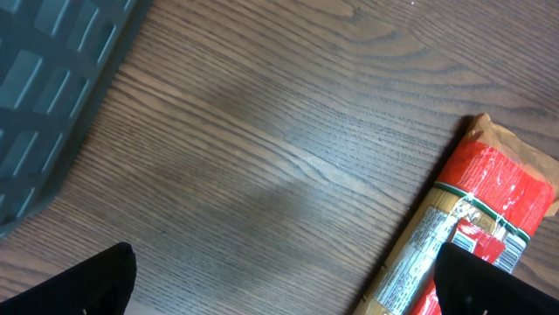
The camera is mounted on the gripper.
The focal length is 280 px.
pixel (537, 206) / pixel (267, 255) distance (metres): 0.205
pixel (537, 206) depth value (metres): 0.208
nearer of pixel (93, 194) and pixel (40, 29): pixel (40, 29)
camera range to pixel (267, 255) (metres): 0.223
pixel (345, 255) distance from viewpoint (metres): 0.228
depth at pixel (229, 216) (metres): 0.221
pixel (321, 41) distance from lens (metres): 0.226
